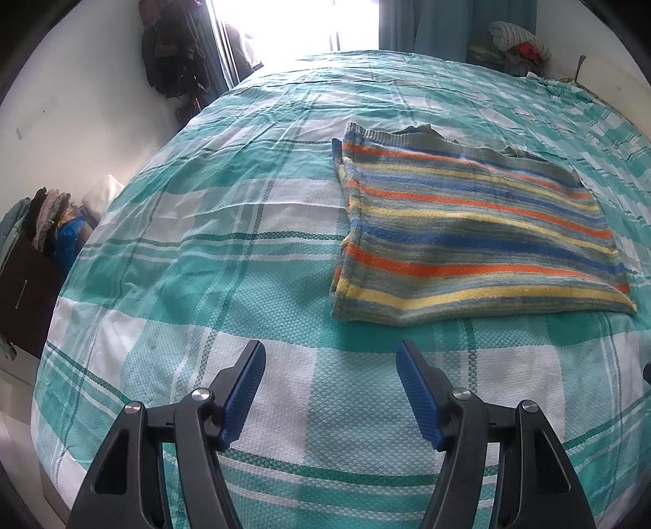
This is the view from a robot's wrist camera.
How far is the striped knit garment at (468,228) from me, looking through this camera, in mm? 182 millimeters
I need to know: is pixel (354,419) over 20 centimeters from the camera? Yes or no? no
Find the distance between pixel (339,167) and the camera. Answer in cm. 24.6 centimeters
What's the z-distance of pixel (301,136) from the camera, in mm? 301 millimeters
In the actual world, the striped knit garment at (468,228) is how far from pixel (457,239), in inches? 0.6 inches
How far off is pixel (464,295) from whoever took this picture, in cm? 15.2 centimeters
